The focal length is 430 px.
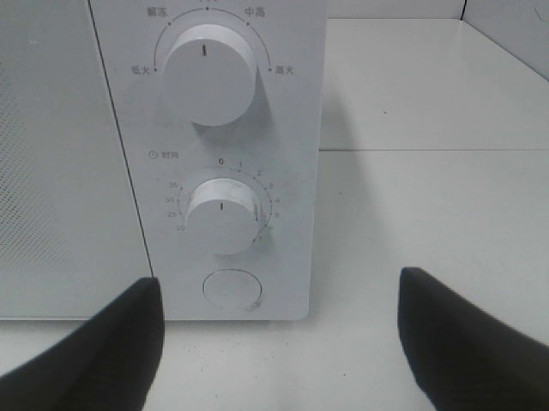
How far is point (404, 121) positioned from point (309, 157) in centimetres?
39.0

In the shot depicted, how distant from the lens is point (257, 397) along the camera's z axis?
253 mm

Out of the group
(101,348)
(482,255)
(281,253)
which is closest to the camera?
(101,348)

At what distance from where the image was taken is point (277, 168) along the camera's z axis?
0.689ft

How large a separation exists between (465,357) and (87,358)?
2.83 inches

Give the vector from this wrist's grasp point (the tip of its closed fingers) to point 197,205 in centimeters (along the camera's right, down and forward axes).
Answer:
(-4.1, -3.1, 8.6)

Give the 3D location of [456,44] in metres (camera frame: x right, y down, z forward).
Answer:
(0.358, -0.286, 0.852)

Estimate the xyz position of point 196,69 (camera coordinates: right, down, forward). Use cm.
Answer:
(-3.1, -4.7, 16.8)

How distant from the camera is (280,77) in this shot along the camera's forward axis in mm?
185

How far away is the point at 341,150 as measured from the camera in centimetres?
49.4

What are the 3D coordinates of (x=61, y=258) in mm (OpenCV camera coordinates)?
(-121, 39, 245)

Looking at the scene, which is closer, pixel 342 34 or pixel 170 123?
pixel 170 123

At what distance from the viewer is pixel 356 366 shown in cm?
27.2

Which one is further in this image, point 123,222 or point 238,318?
point 238,318

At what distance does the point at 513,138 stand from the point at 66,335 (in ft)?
1.710

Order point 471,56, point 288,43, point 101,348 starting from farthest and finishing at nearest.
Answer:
point 471,56 > point 288,43 > point 101,348

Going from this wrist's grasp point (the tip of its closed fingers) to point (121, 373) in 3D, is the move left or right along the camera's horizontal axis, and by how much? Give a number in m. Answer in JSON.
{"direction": "left", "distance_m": 0.036}

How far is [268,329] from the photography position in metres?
0.292

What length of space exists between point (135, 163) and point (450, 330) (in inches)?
6.40

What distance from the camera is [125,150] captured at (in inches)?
8.05

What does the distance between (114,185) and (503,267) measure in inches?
11.94

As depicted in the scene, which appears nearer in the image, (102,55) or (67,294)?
(102,55)

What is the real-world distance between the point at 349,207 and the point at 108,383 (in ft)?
1.113

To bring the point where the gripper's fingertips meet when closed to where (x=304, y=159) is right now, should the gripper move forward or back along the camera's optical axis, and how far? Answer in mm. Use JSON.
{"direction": "forward", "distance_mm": 92}

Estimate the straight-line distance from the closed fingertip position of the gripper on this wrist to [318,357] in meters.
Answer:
0.175

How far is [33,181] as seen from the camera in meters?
0.216

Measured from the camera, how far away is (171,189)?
0.217 metres
